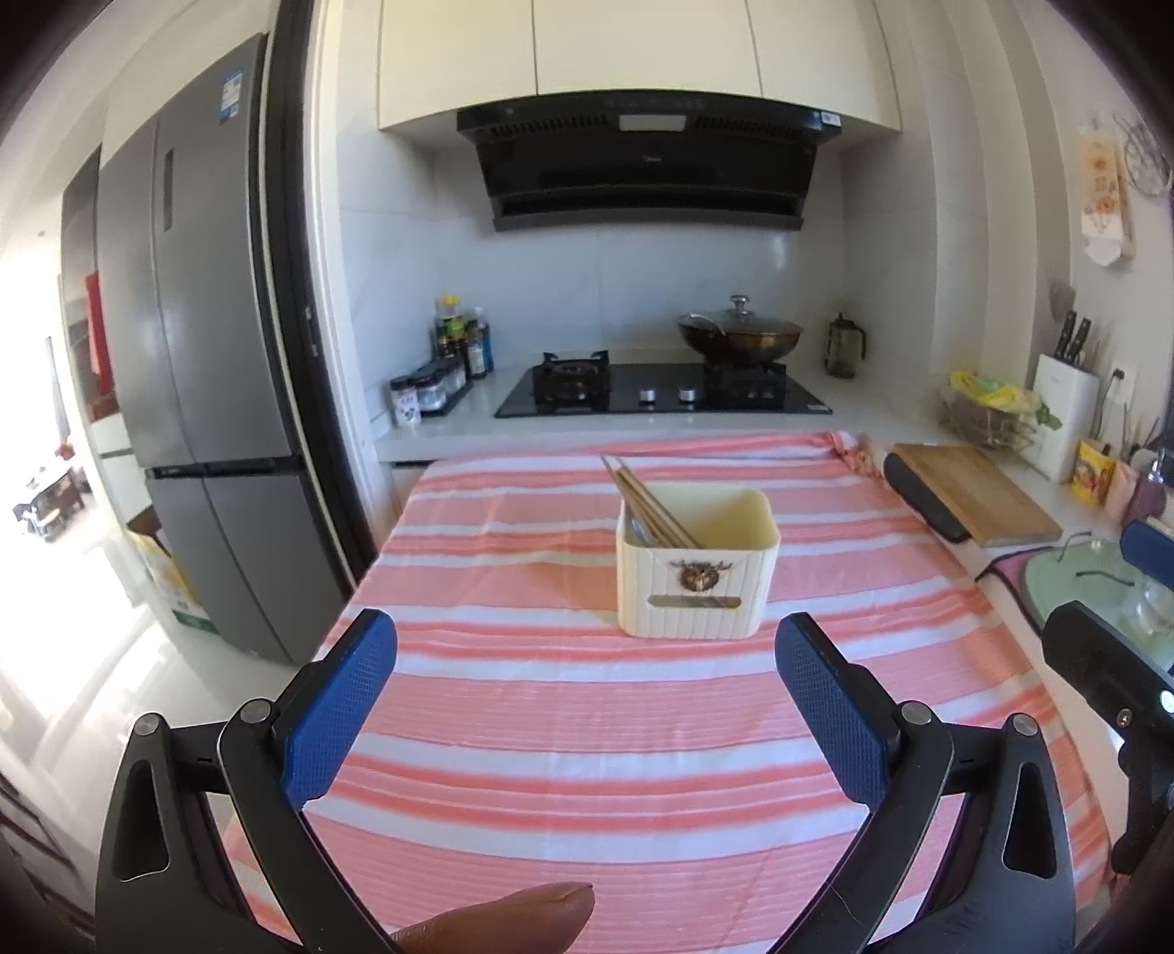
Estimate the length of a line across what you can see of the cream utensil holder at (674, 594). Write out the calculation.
Actual span: about 15.3 cm
Edges: (617, 559), (775, 561)
Apparent span = sqrt((775 - 617)^2 + (561 - 559)^2) = 158 px
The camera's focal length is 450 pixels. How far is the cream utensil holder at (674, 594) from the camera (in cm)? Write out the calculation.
Distance from the camera = focal length * actual span / apparent span = 450 * 15.3 / 158 = 43.6 cm
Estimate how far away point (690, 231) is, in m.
1.154
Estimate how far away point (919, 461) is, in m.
0.626
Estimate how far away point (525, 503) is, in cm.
73.6
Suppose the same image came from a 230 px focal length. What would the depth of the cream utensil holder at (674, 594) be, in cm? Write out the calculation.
Distance from the camera = focal length * actual span / apparent span = 230 * 15.3 / 158 = 22.3 cm
